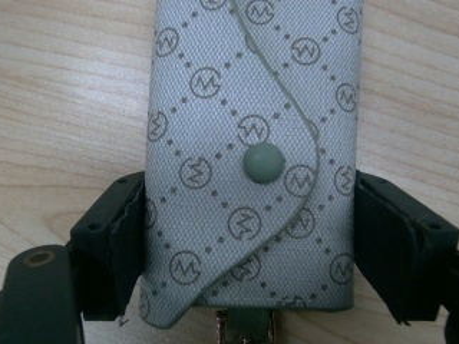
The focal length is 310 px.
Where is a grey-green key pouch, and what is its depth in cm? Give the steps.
Position in the image: (254, 82)
Endpoints: (148, 160), (353, 167)
Apparent size = √((353 − 148)² + (167 − 160)²) = 205 px
Real size ≈ 5.3 cm
Distance from the camera = focal length × real size / apparent size = 310 × 5.3 / 205 = 8.0 cm
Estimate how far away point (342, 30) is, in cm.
8.1
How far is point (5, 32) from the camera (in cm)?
11.0
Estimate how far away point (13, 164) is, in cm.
10.8
